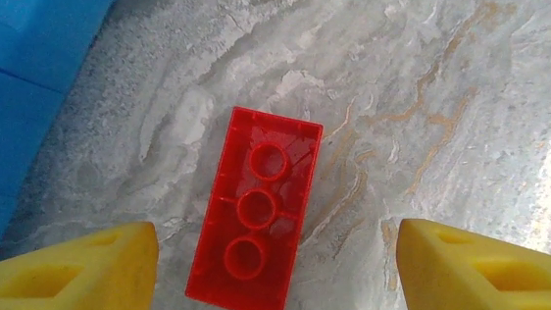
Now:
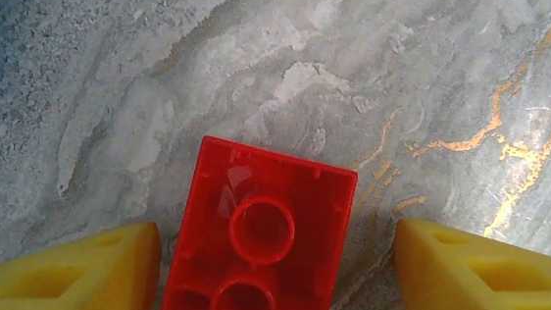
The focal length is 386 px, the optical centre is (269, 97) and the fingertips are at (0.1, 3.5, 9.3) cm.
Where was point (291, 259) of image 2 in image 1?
[289, 189]
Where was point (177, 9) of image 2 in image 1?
[214, 41]
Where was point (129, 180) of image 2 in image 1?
[185, 149]
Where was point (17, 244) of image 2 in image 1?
[114, 194]
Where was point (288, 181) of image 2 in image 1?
[284, 135]
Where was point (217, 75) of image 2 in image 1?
[239, 80]
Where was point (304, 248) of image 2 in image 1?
[295, 179]
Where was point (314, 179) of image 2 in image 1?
[298, 130]
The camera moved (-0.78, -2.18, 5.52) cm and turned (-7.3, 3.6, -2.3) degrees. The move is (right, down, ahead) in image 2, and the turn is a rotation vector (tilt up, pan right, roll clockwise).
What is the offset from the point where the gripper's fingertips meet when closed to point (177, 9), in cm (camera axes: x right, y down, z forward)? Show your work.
Same point in image 1: (214, 41)
Lens distortion: small
Without the rotation = (214, 41) rotated by (7.3, -3.6, 2.3) degrees = (190, -14)
Disparity in y = -14 - 9 = -23 px
Pixels from centre = -14 - 97 = -111 px
Depth = (focal length * move down - pixels from centre * move ahead) / disparity = (386 * (-2.18) - (-111) * 5.52) / (-23) = (-841.48 - (-612.72)) / (-23) = -228.76 / (-23) = 9.9 cm
Right of the camera = (x - centre x) * depth / focal length = (177 - 269) * 9.9 / 386 = -2.4 cm
Down from the camera = (y - centre y) * depth / focal length = (9 - 97) * 9.9 / 386 = -2.3 cm
Offset = (right, down, depth) - fingertips = (-2.4, -2.3, 9.9) - (0.1, 3.5, 9.3) = (-2.5, -5.8, 0.6) cm
Would closing now pinch that exact spot? no
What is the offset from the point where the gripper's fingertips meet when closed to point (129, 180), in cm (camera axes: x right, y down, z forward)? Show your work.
Same point in image 1: (185, 149)
Lens distortion: small
Without the rotation = (185, 149) rotated by (7.3, -3.6, 2.3) degrees = (159, 96)
Disparity in y = 96 - 180 = -84 px
Pixels from centre = 96 - 97 = -1 px
Depth = (focal length * move down - pixels from centre * move ahead) / disparity = (386 * (-2.18) - (-1) * 5.52) / (-84) = (-841.48 - (-5.52)) / (-84) = -835.96 / (-84) = 10.0 cm
Right of the camera = (x - centre x) * depth / focal length = (129 - 269) * 10.0 / 386 = -3.6 cm
Down from the camera = (y - centre y) * depth / focal length = (180 - 97) * 10.0 / 386 = 2.2 cm
Offset = (right, down, depth) - fingertips = (-3.6, 2.2, 10.0) - (0.1, 3.5, 9.3) = (-3.7, -1.3, 0.7) cm
Would closing now pinch that exact spot? maybe
